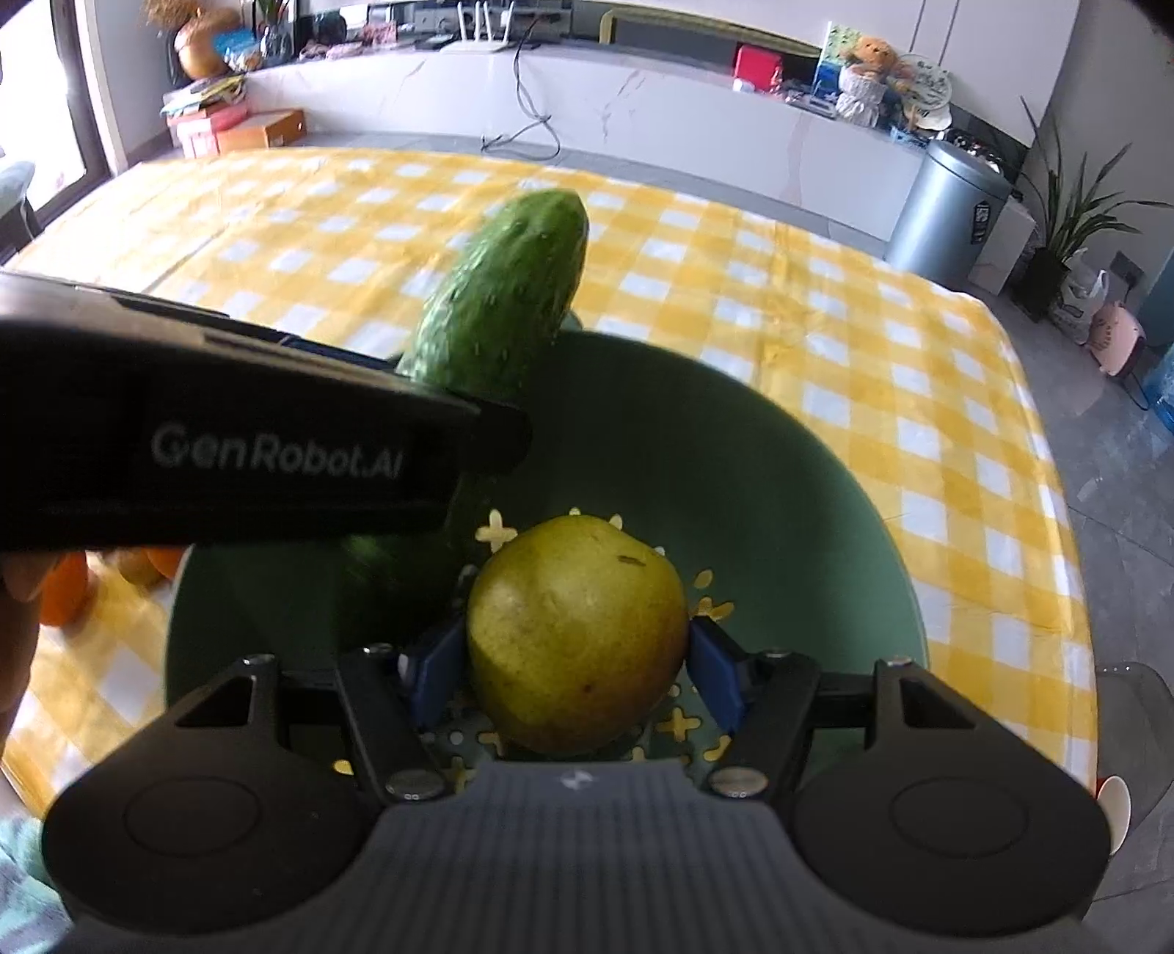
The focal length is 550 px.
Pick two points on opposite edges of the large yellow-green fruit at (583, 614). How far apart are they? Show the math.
Real size ≈ 5.5 cm
Endpoints: (510, 739), (629, 536)
Size in the image = √((629 − 510)² + (739 − 536)²) = 235 px
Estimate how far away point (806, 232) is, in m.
0.41
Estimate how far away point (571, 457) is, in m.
0.20
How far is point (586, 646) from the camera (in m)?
0.11
